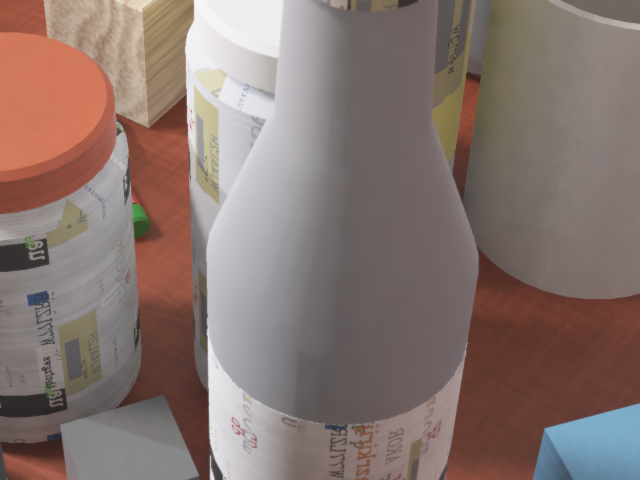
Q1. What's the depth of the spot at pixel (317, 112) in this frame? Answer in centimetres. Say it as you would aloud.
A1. Twenty-nine centimetres.

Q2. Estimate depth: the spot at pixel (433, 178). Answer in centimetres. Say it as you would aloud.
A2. Thirty-one centimetres.

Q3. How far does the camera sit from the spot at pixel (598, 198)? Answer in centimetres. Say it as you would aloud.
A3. Forty-nine centimetres.

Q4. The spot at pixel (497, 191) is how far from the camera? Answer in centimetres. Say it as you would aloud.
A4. Fifty-one centimetres.

